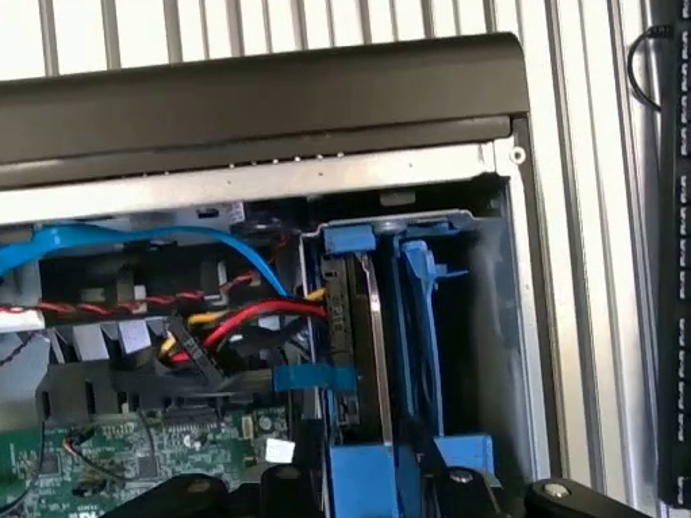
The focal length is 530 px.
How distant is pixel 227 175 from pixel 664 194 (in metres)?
0.295

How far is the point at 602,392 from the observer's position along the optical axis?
0.346 meters

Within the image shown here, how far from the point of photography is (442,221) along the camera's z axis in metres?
0.203

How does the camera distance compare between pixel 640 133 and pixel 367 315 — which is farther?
pixel 640 133

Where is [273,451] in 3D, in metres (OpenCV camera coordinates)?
(-0.035, 0.094, 0.255)

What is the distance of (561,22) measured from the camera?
1.175 feet

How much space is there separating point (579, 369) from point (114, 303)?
0.284 metres

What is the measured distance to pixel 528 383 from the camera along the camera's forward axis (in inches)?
6.86

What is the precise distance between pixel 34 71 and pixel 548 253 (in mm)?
353

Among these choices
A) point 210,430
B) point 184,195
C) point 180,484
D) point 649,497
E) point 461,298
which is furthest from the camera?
point 649,497

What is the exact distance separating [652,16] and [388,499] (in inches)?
13.72

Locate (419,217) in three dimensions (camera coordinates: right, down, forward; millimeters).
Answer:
(26, -14, 187)

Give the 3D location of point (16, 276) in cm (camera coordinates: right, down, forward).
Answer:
(-14.4, 0.8, 22.6)

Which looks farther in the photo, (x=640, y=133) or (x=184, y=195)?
(x=640, y=133)

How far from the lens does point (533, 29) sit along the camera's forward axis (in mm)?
358

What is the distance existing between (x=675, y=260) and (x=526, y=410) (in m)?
0.212

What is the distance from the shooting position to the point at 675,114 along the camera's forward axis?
0.335m

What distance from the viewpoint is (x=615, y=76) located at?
1.174ft

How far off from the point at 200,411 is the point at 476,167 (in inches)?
8.69

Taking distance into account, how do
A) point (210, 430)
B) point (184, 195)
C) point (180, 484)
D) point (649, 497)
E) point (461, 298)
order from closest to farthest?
1. point (180, 484)
2. point (184, 195)
3. point (461, 298)
4. point (210, 430)
5. point (649, 497)

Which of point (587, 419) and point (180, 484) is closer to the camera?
point (180, 484)

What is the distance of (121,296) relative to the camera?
0.732 ft

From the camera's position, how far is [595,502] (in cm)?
9.8
